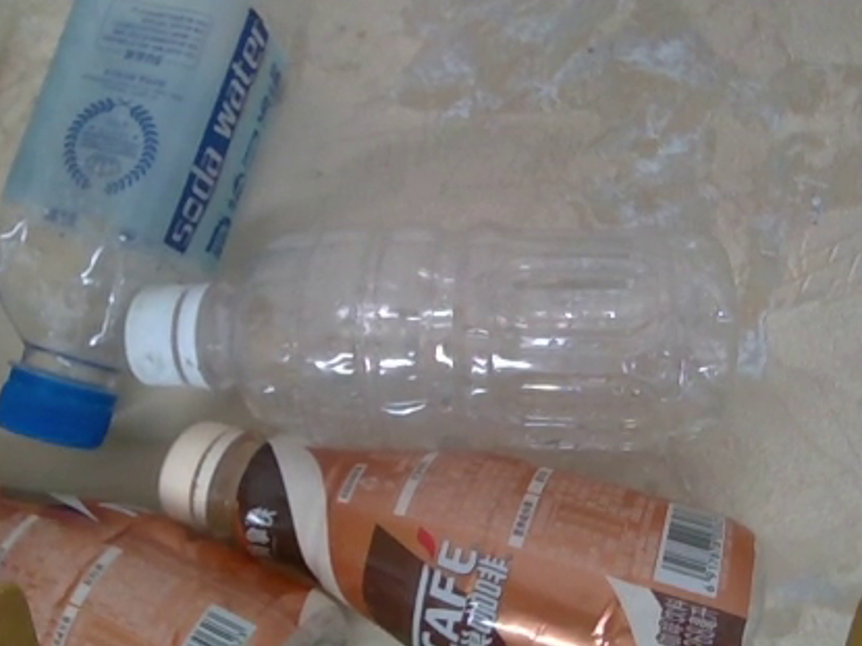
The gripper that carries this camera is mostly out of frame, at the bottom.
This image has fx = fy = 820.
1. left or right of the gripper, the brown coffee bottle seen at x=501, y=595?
right
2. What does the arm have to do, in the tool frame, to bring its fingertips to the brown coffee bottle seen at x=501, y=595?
right by 0.6in / down by 2.7in / forward by 3.0in
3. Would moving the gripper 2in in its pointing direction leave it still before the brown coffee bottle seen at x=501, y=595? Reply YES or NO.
YES
